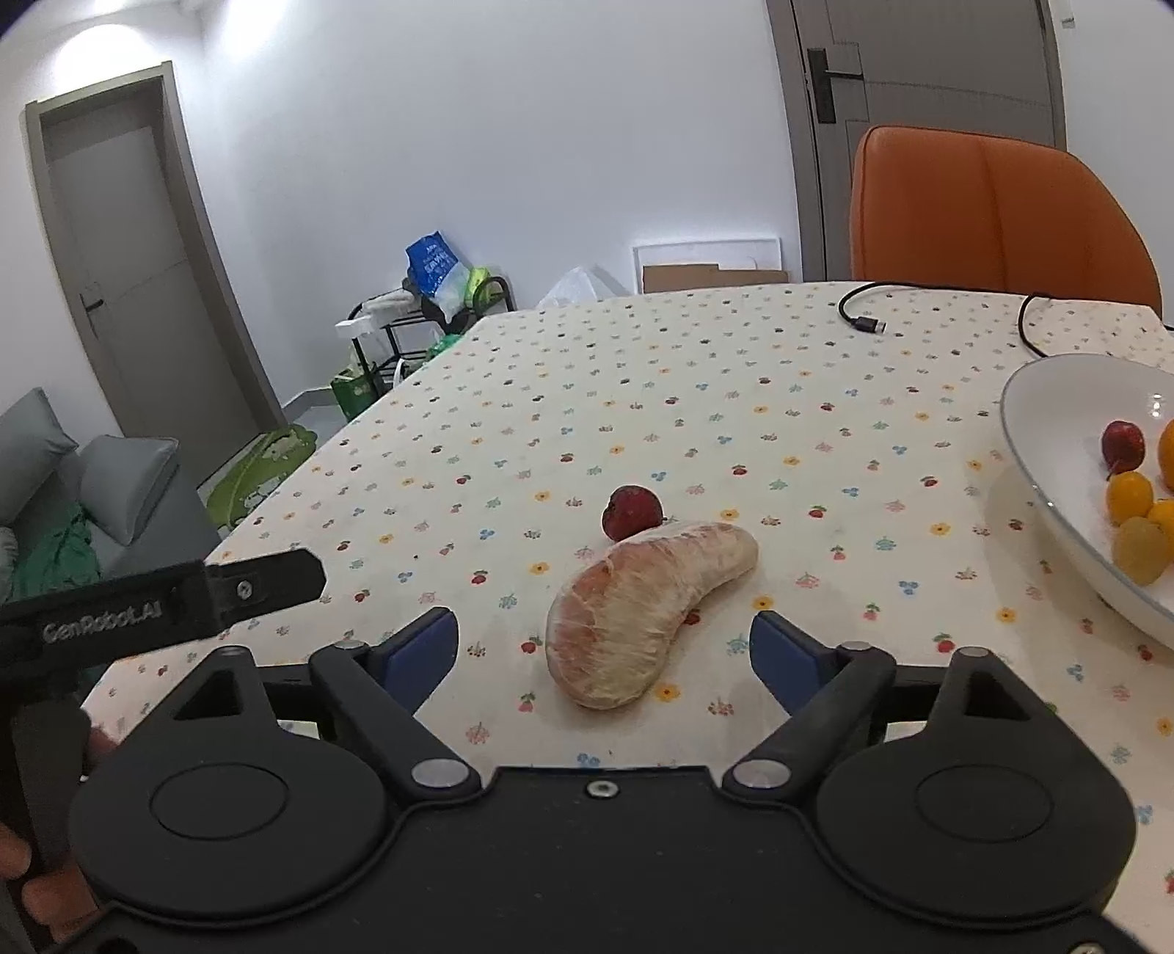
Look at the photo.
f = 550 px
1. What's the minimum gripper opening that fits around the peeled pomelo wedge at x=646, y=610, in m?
0.036 m
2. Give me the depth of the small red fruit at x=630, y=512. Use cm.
21.2 cm
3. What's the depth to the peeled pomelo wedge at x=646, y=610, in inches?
7.0 in
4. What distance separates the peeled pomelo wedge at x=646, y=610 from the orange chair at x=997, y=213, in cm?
67.4 cm
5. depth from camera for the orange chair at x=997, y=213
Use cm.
48.0 cm
